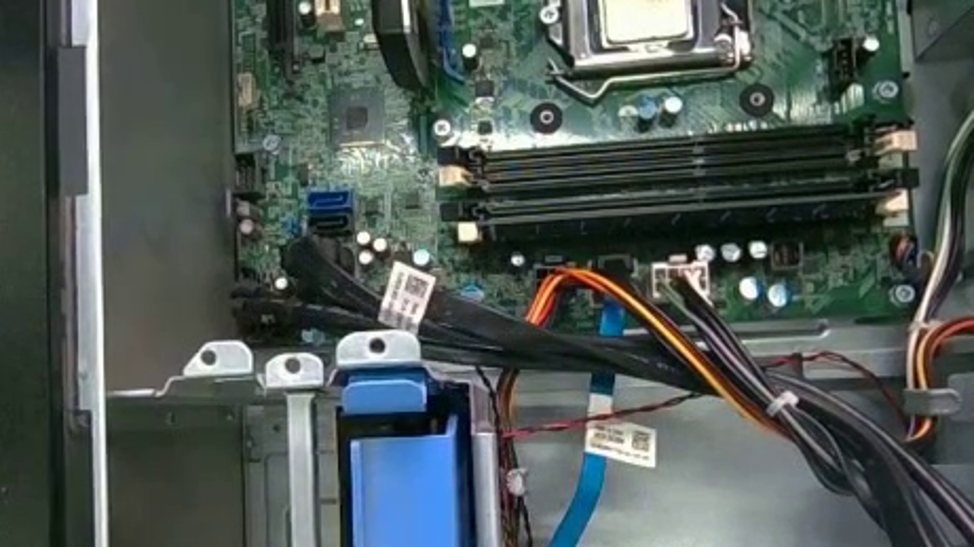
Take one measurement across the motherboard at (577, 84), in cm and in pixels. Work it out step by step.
True size ≈ 24.8 cm
Edge pixels: (235, 84), (907, 84)
Size in the image = 907 - 235 = 672 px
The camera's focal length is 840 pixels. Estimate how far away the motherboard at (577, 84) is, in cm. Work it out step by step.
Depth = focal length · true size / size in the image = 840 · 24.8 / 672 = 31.0 cm
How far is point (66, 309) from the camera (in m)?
0.171
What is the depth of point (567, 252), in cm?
30.2
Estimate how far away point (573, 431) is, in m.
0.321
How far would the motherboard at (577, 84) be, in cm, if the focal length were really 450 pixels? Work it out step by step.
Depth = focal length · true size / size in the image = 450 · 24.8 / 672 = 16.6 cm
